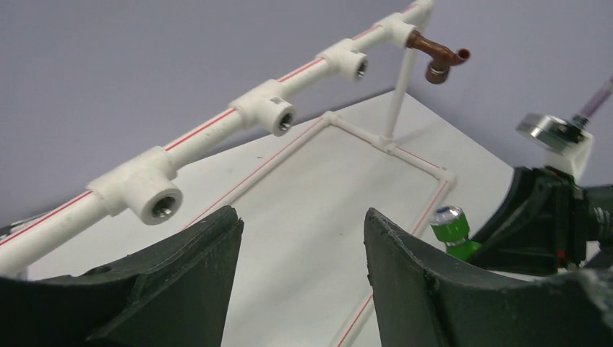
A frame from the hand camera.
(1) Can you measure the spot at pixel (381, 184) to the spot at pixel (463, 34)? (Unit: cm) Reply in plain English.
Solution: The actual distance between the spot at pixel (381, 184) and the spot at pixel (463, 34) is close to 49.3 cm.
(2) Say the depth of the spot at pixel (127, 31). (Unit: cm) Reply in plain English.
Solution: From the lens, the spot at pixel (127, 31) is about 55.8 cm away.
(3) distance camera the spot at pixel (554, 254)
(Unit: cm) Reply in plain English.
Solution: In camera coordinates, the spot at pixel (554, 254) has a depth of 30.9 cm.
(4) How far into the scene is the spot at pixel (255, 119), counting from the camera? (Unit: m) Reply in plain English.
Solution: Relative to the camera, the spot at pixel (255, 119) sits at a depth of 0.328 m.
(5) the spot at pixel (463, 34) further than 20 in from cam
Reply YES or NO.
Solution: YES
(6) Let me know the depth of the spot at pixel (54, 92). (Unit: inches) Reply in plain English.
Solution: Along the camera's viewing axis, the spot at pixel (54, 92) is 22.2 in out.
